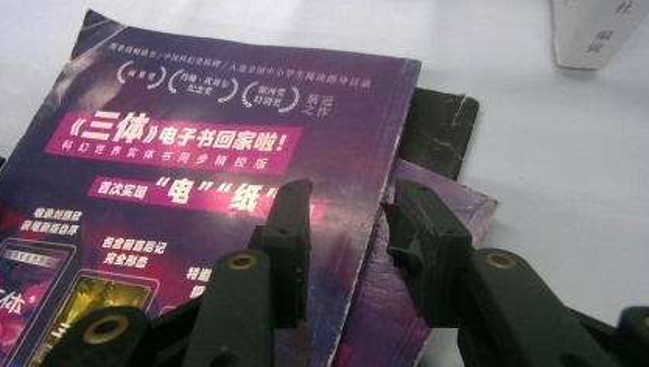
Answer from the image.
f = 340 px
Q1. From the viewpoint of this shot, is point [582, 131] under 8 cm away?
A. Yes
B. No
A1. B.

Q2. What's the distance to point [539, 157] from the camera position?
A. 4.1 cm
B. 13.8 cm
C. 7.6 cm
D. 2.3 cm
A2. B.

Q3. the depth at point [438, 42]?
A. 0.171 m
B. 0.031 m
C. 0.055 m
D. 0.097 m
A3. A.

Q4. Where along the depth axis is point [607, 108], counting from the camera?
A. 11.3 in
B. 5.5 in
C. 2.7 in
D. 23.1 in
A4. B.

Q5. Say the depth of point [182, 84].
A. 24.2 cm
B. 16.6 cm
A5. B.

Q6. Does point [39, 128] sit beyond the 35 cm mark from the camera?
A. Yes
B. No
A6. B.

